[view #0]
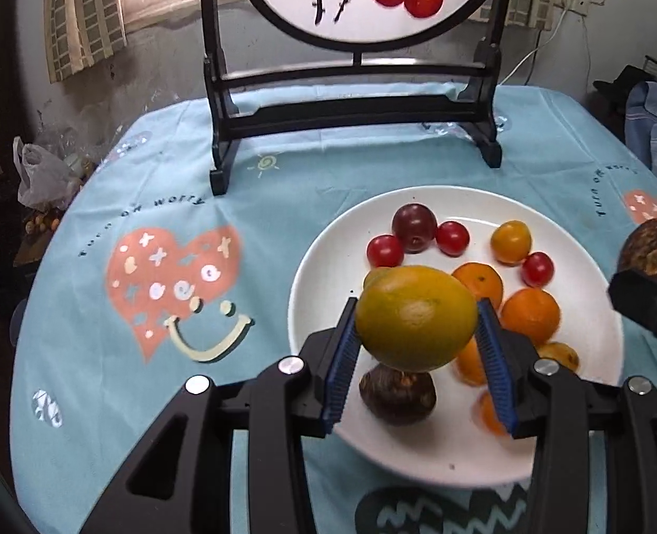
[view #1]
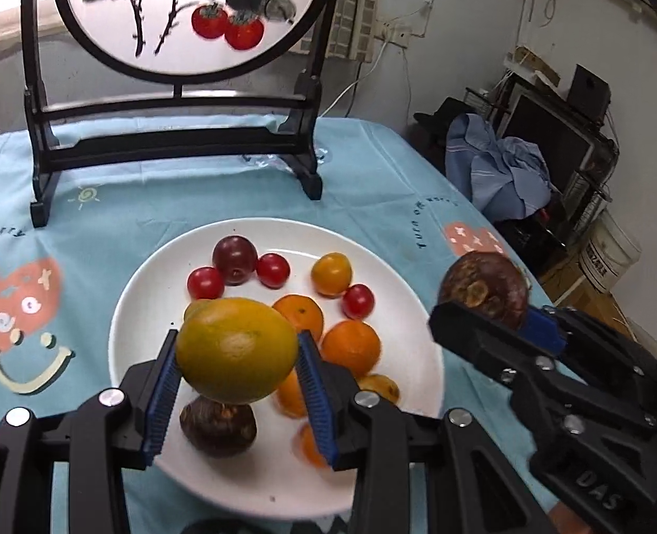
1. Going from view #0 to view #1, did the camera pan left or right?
Right
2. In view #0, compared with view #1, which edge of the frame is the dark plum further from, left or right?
Left
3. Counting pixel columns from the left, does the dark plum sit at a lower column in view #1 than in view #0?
Yes
